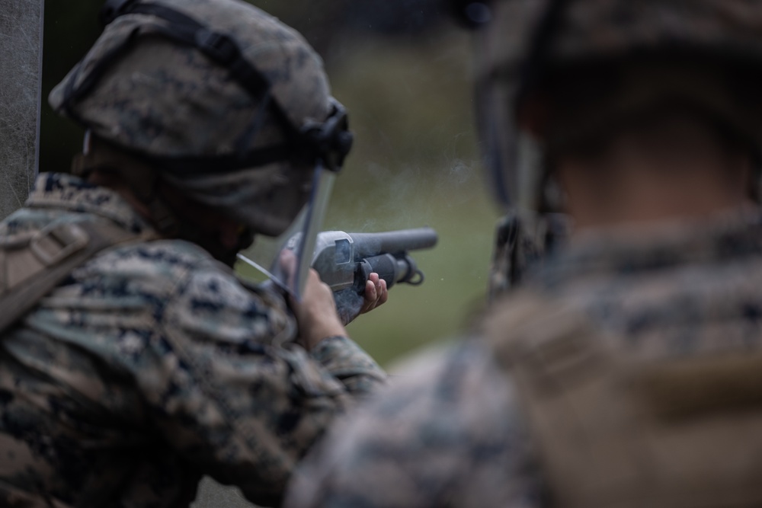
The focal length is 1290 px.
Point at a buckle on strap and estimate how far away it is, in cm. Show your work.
Pixel: (58, 243)
Edge pixels: (32, 251), (87, 233)
Size in pixels = sqrt((87 - 32)^2 + (251 - 233)^2) = 58 px
Physical size ≈ 5.0 cm
Distance from the camera = focal length * physical size / size in pixels = 1290 * 5.0 / 58 = 111.2 cm
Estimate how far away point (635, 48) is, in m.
0.748
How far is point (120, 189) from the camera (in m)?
1.193
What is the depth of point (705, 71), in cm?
75.7
